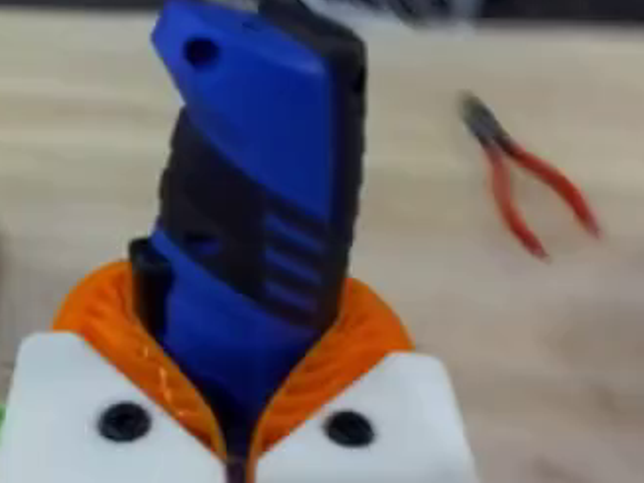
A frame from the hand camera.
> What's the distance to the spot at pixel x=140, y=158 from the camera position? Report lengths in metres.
0.573 m.
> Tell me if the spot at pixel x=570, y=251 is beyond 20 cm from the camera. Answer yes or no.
yes
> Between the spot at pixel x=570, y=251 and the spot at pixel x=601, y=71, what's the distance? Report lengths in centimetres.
That's roughly 16.5 cm.
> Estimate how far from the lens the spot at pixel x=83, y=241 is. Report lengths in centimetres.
54.3 cm or so.
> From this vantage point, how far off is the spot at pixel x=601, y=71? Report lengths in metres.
Approximately 0.624 m.
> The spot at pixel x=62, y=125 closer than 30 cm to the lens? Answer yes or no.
no
